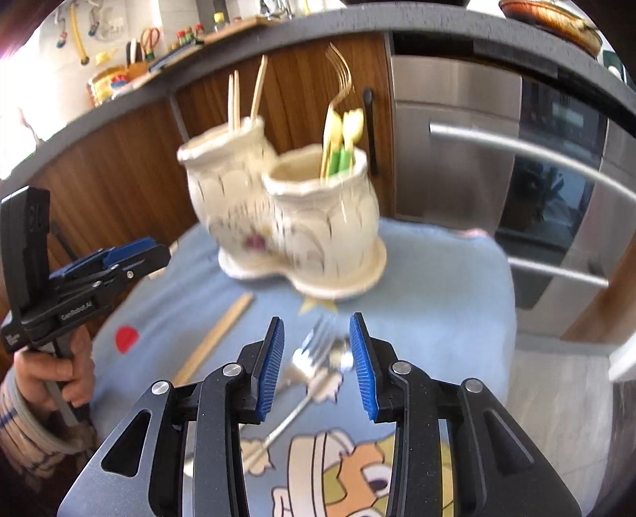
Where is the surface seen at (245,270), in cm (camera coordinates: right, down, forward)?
(-7.6, 0.8, 24.4)

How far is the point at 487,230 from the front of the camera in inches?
14.69

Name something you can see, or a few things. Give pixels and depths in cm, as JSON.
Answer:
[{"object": "fork", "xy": [313, 353], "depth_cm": 19.1}, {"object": "holder", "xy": [286, 214], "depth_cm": 16.6}, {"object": "cloth", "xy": [437, 286], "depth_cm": 21.2}]

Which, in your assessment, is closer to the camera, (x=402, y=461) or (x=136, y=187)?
(x=402, y=461)

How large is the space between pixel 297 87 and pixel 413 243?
31.0cm

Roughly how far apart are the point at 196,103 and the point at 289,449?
599 millimetres

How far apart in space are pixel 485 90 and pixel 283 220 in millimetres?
338

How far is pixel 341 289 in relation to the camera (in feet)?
0.674

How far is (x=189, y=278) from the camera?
274mm

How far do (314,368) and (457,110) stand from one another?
14.77 inches

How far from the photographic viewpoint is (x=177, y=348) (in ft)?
0.684

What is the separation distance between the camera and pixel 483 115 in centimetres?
24.7

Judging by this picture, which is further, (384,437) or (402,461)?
(384,437)

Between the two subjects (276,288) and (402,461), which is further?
(276,288)

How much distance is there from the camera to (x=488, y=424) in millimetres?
47

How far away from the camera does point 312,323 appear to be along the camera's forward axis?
0.700 feet

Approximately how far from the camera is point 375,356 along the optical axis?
8.3 centimetres

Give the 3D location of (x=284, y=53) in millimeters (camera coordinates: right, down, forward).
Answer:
(-55, -337, 285)
